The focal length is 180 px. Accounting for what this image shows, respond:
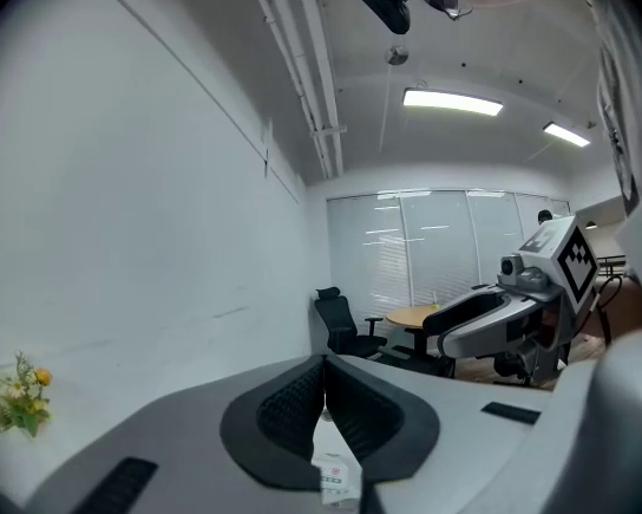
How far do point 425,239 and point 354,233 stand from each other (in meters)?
0.94

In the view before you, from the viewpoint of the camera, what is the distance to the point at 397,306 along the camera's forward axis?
82.69 inches

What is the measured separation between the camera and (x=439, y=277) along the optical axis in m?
2.04

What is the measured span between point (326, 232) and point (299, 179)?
0.77 m

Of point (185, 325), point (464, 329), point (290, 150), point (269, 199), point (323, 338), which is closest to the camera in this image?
point (464, 329)

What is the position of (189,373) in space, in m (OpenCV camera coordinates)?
(-0.451, 0.390, 0.453)

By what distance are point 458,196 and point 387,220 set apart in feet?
3.67

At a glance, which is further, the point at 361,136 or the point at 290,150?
the point at 361,136

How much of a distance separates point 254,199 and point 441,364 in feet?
5.30

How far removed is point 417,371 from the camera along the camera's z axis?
94.0 centimetres

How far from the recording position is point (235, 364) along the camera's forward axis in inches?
27.56

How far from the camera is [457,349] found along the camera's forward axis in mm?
111

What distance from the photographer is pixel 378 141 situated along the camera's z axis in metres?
2.29

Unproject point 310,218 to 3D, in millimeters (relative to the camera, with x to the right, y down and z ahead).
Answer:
(-137, -533, 2403)

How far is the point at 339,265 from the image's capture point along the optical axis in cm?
229.8

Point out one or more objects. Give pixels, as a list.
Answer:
- pack (335, 473)

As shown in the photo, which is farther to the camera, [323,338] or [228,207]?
[323,338]

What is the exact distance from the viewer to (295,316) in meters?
1.57
